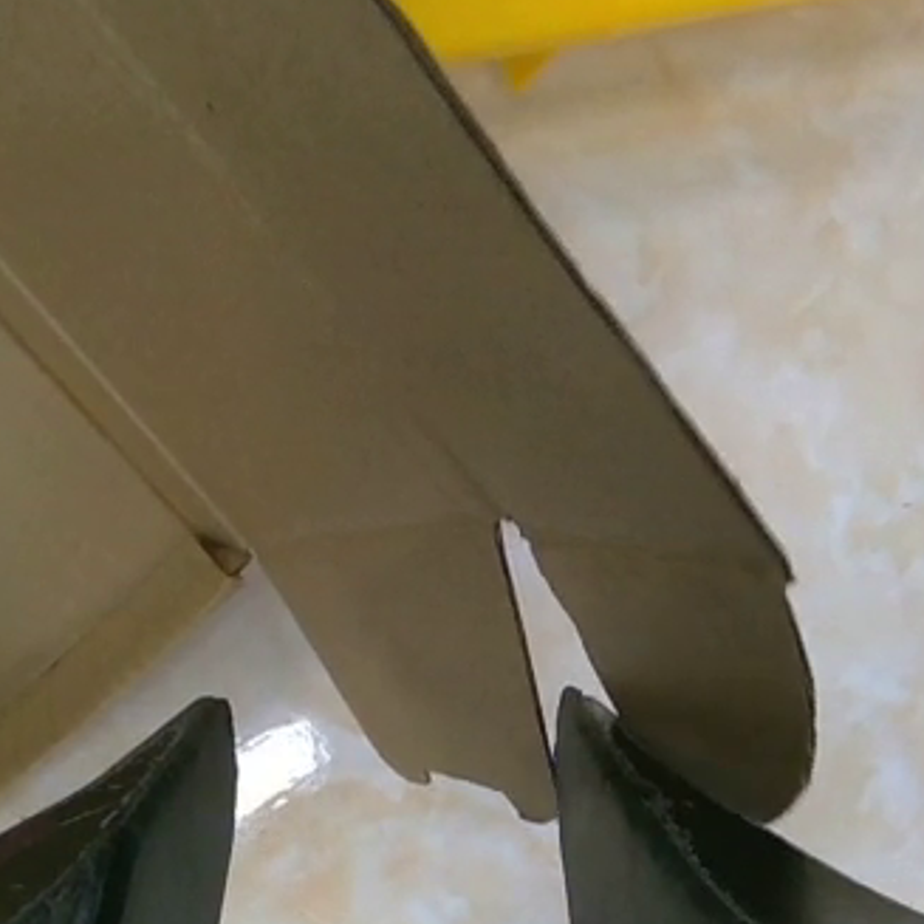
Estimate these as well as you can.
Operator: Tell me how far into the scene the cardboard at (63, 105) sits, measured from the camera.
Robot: 0.128 m
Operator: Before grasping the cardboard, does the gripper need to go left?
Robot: yes
